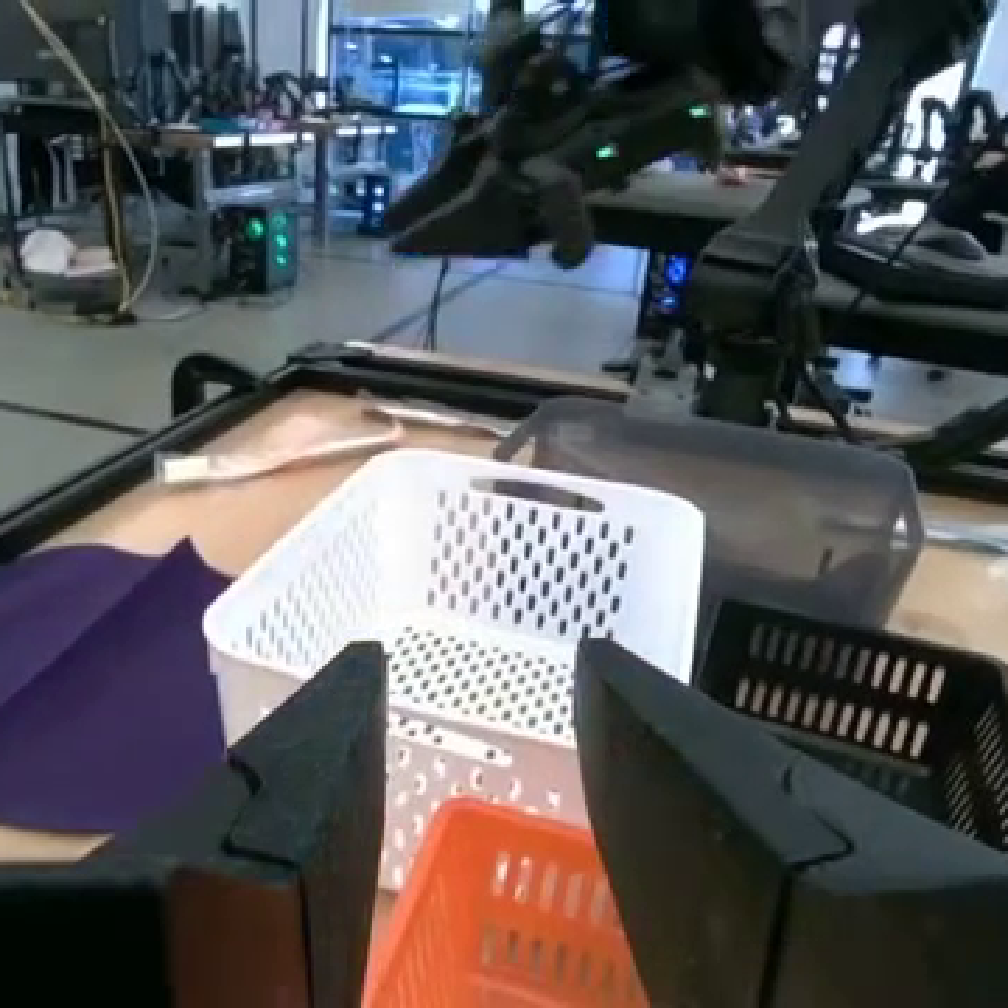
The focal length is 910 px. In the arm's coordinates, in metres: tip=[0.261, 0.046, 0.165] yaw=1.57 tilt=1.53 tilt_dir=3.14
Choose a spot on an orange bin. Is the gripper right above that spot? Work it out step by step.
Orange bin: at (505, 939)
Spot straight below the gripper: below the image
Error right in the image ≈ 0.031 m
Error up in the image ≈ 0.097 m
Image right, in the arm's axes = (cos(yaw), sin(yaw)) = (cos(1.57), sin(1.57)) = (0.001, 1.000)
Image up, in the arm's axes = (-sin(yaw), cos(yaw)) = (-1.000, 0.001)
Move = error right × image right + error up × image up = 0.031 × (0.001, 1.000) + 0.097 × (-1.000, 0.001) = (-0.097, 0.031) m
New position = tip + move = (0.261, 0.046) + (-0.097, 0.031) = (0.164, 0.077) m
Length of the move = √((-0.097)² + 0.031²) = 0.102 m
Lined up (within 0.02 m)? 0.102 ≥ 0.02, so no
